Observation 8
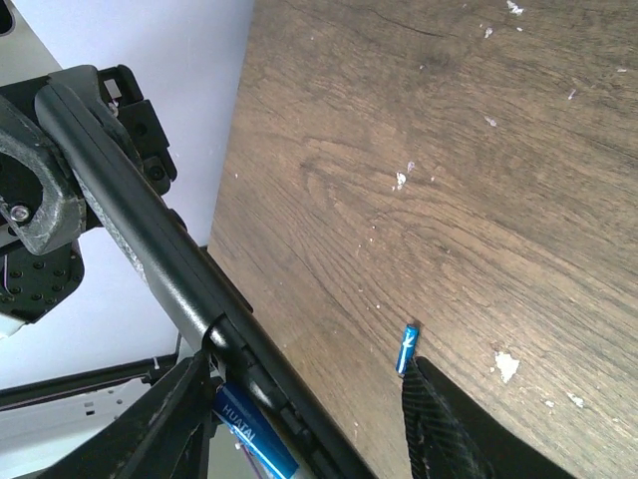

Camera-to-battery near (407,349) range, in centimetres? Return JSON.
{"value_cm": 32.2}

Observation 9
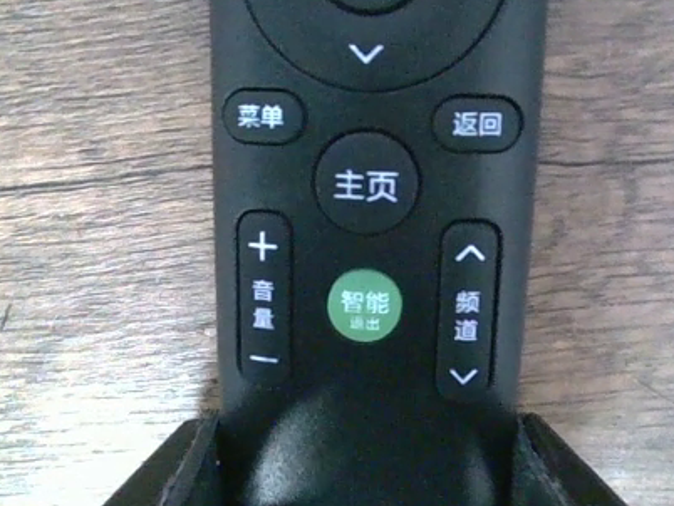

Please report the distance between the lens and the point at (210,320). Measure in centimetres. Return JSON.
{"value_cm": 9.7}

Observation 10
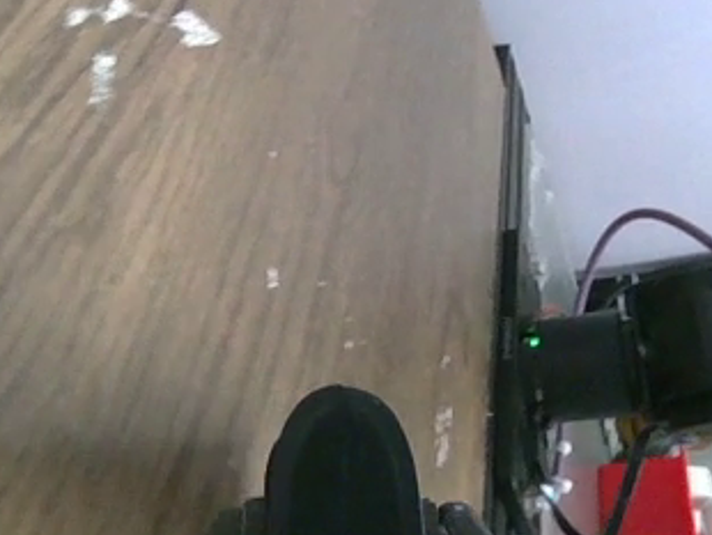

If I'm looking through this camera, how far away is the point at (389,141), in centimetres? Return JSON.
{"value_cm": 38.7}

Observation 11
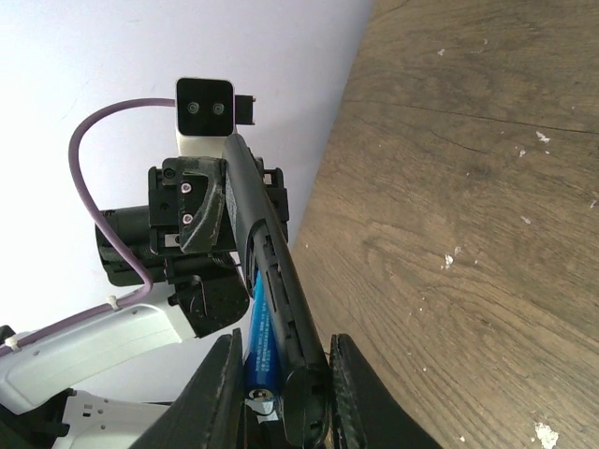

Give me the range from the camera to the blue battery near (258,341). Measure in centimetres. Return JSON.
{"value_cm": 9.4}

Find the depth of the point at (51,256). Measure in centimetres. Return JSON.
{"value_cm": 63.2}

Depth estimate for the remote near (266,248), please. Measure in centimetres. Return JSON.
{"value_cm": 11.8}

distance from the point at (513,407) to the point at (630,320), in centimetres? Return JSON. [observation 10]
{"value_cm": 8.2}

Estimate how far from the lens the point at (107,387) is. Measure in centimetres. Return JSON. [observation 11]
{"value_cm": 76.7}

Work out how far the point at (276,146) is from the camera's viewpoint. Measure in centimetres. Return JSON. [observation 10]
{"value_cm": 27.3}

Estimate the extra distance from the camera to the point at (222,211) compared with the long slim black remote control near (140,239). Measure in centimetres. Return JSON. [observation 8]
{"value_cm": 53.4}

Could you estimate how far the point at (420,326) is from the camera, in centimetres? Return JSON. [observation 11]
{"value_cm": 39.3}

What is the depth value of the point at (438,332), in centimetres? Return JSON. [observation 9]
{"value_cm": 7.6}

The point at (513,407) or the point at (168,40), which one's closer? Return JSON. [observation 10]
{"value": "point at (168,40)"}

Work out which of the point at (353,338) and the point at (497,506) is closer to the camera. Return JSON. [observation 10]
{"value": "point at (353,338)"}

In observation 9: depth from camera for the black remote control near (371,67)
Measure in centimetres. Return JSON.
{"value_cm": 6.9}

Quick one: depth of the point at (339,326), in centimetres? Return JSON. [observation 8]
{"value_cm": 40.2}

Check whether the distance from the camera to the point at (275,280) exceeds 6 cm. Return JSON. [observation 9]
{"value": true}

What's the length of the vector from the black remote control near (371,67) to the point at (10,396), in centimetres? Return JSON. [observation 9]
{"value_cm": 7.6}

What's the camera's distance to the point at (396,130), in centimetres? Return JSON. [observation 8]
{"value_cm": 33.1}

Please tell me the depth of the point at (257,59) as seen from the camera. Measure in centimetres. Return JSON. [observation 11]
{"value_cm": 62.3}

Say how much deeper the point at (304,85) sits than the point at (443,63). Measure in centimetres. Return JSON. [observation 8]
{"value_cm": 14.3}

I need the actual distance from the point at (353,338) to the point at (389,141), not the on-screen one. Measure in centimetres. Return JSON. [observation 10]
{"value_cm": 11.2}

